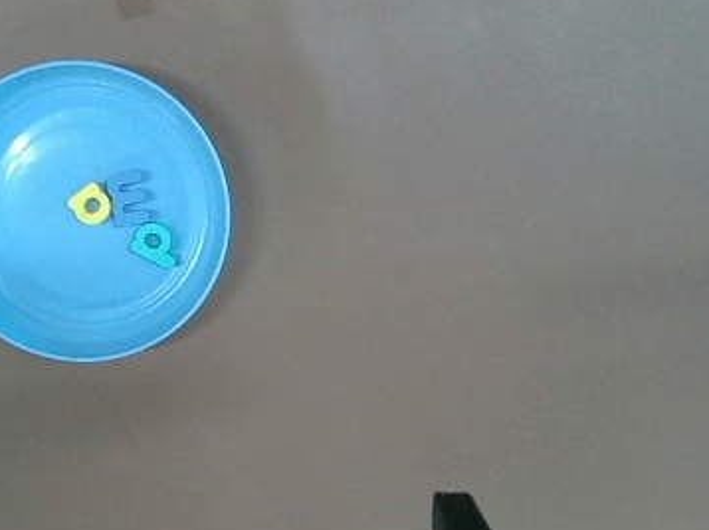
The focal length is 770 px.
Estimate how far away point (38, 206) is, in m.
0.518
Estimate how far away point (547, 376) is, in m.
0.540
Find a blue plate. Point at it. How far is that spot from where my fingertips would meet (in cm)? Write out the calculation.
Where the fingertips would meet: pixel (209, 510), depth ≈ 16.4 cm
Blue plate: pixel (68, 289), depth ≈ 52.7 cm
Forward = object depth - fingertip depth = 52.7 - 16.4 = 36.3 cm
Right of the fingertips ≈ -12.0 cm
Down from the fingertips ≈ -1.5 cm
Total distance = √(forward² + right² + down²) = √(36.3² + (-12.0)² + (-1.5)²) = 38.3 cm
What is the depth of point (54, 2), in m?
0.504
